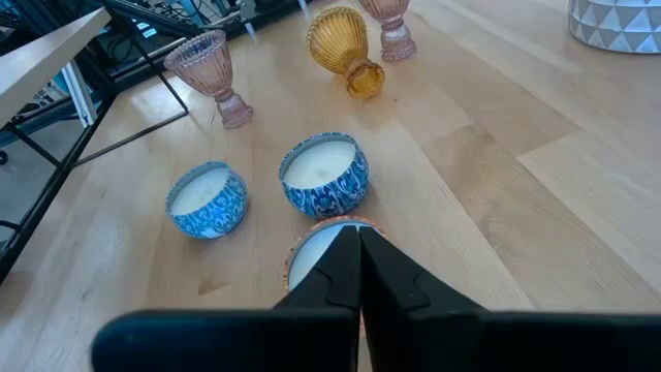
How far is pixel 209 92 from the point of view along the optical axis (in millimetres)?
357

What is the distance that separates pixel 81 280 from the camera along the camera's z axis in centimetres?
29.1

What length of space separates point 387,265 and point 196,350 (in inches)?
1.95

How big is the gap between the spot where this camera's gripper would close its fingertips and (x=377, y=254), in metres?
0.027

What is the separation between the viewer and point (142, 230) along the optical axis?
311 millimetres

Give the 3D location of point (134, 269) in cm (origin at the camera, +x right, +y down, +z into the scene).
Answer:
(-16.2, 7.0, 27.7)

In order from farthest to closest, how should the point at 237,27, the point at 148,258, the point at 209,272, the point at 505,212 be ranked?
the point at 237,27 → the point at 148,258 → the point at 209,272 → the point at 505,212

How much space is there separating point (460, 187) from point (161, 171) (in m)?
0.317

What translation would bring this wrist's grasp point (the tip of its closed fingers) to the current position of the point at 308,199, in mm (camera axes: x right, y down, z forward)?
(-24, -9, 110)

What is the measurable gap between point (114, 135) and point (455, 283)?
0.527m

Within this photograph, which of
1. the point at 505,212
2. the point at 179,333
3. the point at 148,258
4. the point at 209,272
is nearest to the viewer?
the point at 179,333

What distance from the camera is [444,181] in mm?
228

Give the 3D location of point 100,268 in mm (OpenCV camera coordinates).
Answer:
(-202, 74, 294)

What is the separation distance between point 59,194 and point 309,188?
0.398 meters

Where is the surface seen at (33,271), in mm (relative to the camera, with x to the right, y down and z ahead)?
(-291, 85, 327)

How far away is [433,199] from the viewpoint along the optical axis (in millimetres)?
221

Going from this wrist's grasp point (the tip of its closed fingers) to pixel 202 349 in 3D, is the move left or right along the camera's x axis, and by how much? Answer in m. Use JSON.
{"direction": "left", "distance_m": 0.024}

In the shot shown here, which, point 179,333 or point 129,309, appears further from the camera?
point 129,309

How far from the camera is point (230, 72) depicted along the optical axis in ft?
1.169

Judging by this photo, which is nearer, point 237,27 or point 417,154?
point 417,154

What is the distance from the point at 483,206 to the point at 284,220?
0.139 m

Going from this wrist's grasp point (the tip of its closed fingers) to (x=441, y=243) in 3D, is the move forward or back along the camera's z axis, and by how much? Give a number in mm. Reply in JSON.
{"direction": "forward", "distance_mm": 89}

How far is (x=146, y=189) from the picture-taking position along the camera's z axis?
359 millimetres

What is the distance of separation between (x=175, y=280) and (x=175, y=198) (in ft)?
0.211

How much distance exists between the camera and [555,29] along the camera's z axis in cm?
30.3

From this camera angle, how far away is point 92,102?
606 mm

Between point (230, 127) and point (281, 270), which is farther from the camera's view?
point (230, 127)
